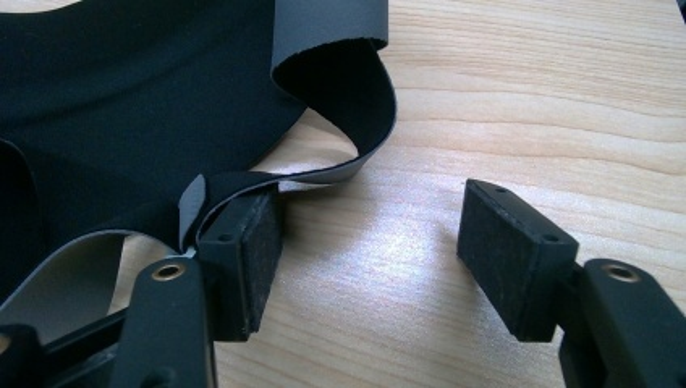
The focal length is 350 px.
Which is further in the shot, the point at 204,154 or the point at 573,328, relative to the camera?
the point at 204,154

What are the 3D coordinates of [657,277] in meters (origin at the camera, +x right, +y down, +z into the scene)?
(0.104, 0.028, 0.116)

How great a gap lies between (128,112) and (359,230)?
0.348ft

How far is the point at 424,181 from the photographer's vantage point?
0.129 meters

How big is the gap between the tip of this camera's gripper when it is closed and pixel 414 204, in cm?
2.0

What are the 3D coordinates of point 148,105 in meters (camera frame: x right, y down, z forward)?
(-0.080, -0.036, 0.144)

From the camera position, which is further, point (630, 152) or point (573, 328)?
point (630, 152)

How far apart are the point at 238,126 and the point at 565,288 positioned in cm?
12.0

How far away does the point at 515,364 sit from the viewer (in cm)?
10.3

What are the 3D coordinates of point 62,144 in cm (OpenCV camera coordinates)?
(-11.0, -1.9, 13.7)

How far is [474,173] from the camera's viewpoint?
131mm

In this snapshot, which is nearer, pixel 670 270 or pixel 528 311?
pixel 528 311

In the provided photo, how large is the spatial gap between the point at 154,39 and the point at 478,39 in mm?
147

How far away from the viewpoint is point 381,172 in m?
0.131

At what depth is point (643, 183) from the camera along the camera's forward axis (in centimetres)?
13.0

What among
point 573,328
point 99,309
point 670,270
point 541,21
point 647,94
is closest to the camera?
point 573,328

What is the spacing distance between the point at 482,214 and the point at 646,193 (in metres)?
0.089

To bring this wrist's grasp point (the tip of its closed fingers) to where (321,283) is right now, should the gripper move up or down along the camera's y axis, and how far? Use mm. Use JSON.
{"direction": "down", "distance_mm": 23}

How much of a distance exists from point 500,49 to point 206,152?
134mm

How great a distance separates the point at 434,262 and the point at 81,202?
0.414ft

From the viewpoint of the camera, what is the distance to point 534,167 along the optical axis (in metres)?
0.133

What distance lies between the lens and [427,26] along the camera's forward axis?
0.162 meters

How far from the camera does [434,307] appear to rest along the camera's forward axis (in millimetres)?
110

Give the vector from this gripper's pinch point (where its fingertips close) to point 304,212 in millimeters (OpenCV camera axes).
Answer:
(-22, 0, 12)

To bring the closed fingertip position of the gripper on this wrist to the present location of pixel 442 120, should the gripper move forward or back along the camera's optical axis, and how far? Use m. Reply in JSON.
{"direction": "forward", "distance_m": 0.028}

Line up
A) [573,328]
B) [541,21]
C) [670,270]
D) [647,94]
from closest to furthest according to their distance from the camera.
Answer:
[573,328] < [670,270] < [647,94] < [541,21]

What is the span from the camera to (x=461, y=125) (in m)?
0.139
